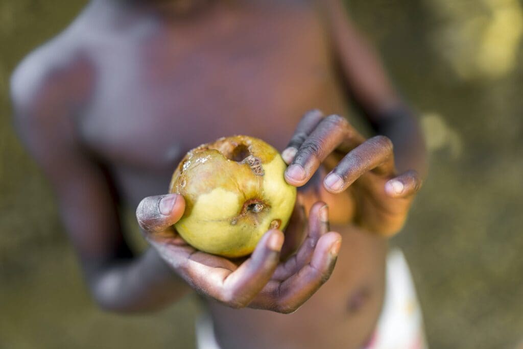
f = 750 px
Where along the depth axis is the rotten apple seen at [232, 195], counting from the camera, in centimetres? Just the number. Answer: 38.1
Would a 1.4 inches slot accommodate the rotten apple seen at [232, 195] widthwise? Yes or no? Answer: no
